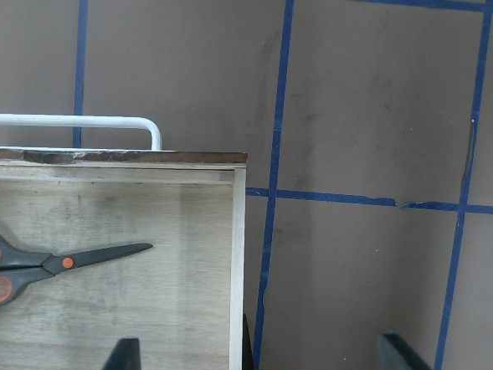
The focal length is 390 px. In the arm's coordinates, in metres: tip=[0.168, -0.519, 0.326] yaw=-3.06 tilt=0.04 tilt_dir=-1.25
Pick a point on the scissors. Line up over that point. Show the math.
Scissors: pixel (2, 268)
Spot straight below the gripper: (244, 260)
Gap right in the picture ≈ -0.225 m
Gap up in the picture ≈ -0.011 m
Picture right, in the arm's axes = (cos(yaw), sin(yaw)) = (cos(-3.06), sin(-3.06)) = (-0.997, -0.082)
Picture up, in the arm's axes = (-sin(yaw), cos(yaw)) = (0.082, -0.997)
Move = gap right · picture right + gap up · picture up = -0.225 · (-0.997, -0.082) + (-0.011) · (0.082, -0.997) = (0.223, 0.029) m
Target = tip + move = (0.168, -0.519) + (0.223, 0.029) = (0.391, -0.490) m
Distance to move = √(0.223² + 0.029²) = 0.225 m
Already lined up (within 0.02 m)? 0.225 ≥ 0.02, so no
